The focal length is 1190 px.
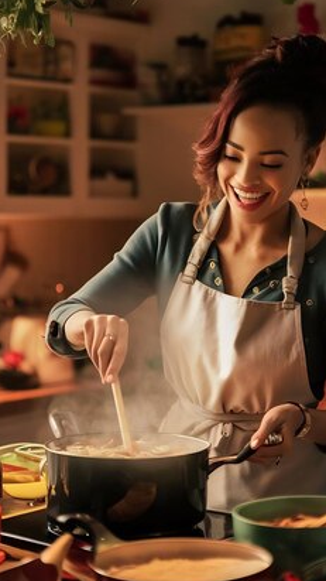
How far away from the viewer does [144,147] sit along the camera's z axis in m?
5.50

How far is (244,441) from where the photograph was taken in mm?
2386

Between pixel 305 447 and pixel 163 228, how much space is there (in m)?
0.55

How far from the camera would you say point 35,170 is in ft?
16.6

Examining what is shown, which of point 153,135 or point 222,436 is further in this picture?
point 153,135

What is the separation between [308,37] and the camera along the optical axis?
2.36m

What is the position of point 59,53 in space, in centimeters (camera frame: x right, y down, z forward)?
(-44, -101, 508)

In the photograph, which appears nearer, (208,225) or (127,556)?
(127,556)

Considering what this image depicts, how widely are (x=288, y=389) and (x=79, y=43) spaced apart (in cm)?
308

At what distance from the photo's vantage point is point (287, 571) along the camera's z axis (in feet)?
4.92

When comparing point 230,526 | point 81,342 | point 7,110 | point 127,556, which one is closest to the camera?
point 127,556

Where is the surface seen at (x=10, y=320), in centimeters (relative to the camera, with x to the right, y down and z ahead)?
(-63, 12, 494)

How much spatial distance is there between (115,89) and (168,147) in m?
0.36

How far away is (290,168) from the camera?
7.59ft

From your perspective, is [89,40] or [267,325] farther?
[89,40]

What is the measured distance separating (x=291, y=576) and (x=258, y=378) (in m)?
1.05

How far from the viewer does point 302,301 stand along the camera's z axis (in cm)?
239

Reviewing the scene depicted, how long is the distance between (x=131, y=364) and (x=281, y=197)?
105 inches

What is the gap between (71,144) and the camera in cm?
517

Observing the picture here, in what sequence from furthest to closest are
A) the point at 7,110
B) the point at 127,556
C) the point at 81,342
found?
the point at 7,110 → the point at 81,342 → the point at 127,556

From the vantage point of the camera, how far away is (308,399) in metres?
2.39

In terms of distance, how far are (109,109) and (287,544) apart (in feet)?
13.7

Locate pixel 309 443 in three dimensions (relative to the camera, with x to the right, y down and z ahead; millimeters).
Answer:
(294, 305, 2391)
